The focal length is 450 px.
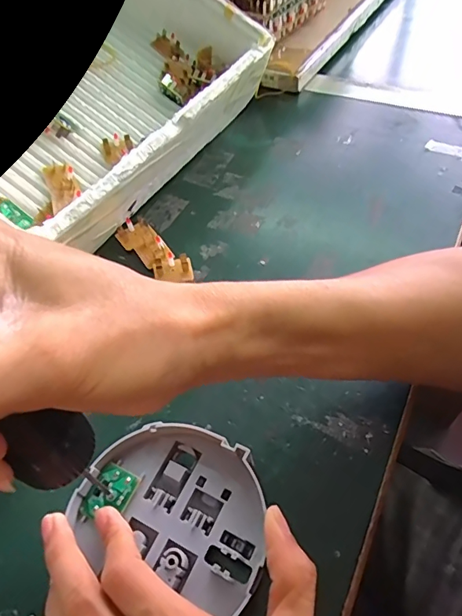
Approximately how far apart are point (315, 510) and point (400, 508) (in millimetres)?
269

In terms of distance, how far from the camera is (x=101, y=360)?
127mm

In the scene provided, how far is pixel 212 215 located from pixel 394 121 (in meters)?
0.221

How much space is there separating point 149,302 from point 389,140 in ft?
1.281

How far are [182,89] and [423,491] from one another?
0.479m

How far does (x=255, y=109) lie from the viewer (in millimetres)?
498

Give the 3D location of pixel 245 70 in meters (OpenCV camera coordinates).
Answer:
(0.013, -0.217, 0.412)

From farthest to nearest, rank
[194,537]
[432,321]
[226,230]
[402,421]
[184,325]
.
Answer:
[226,230]
[402,421]
[194,537]
[432,321]
[184,325]

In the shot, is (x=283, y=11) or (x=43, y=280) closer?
(x=43, y=280)

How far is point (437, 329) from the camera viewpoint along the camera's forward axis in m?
0.215

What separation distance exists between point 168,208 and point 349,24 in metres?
0.365

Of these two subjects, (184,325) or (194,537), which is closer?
(184,325)

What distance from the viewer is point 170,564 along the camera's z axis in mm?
221

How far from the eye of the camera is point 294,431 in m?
0.278

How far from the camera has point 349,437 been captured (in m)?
0.273

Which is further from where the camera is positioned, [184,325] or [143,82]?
[143,82]

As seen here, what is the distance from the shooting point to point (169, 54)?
0.471 m

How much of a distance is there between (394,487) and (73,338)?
0.457m

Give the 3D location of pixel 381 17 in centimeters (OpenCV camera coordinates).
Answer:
(21.1, -40.9, 63.4)

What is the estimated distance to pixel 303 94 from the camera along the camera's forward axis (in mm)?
505

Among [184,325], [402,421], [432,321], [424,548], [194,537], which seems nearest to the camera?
[184,325]

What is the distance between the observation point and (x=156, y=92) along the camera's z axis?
449 millimetres

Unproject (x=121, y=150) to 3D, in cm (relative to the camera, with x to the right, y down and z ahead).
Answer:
(-9.9, -14.3, 40.8)
